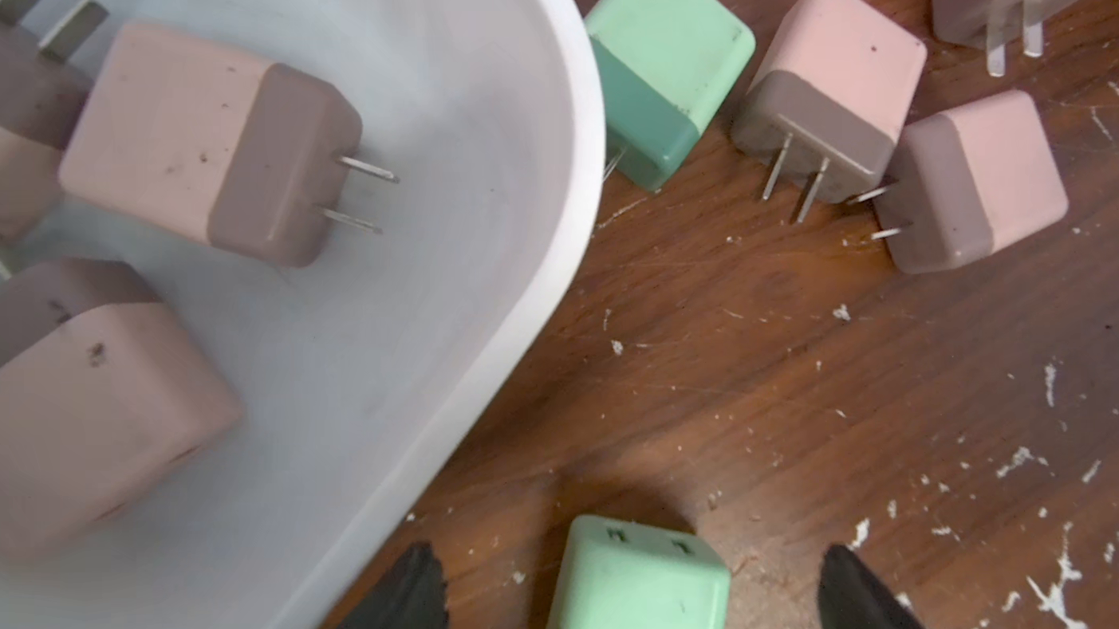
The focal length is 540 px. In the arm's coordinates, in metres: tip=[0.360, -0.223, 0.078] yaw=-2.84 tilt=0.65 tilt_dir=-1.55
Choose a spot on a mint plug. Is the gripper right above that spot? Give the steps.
Mint plug: pixel (635, 609)
Spot straight below the gripper: (580, 475)
Error right in the picture ≈ 0.010 m
Error up in the picture ≈ -0.023 m
Picture right, in the arm's axes = (cos(yaw), sin(yaw)) = (cos(-2.84), sin(-2.84)) = (-0.955, -0.297)
Picture up, in the arm's axes = (-sin(yaw), cos(yaw)) = (0.297, -0.955)
Move = error right × picture right + error up × picture up = 0.010 × (-0.955, -0.297) + (-0.023) × (0.297, -0.955) = (-0.016, 0.019) m
Goal = tip + move = (0.360, -0.223) + (-0.016, 0.019) = (0.344, -0.204) m
Distance to move = √((-0.016)² + 0.019²) = 0.025 m
Lined up (within 0.02 m)? 0.025 ≥ 0.02, so no
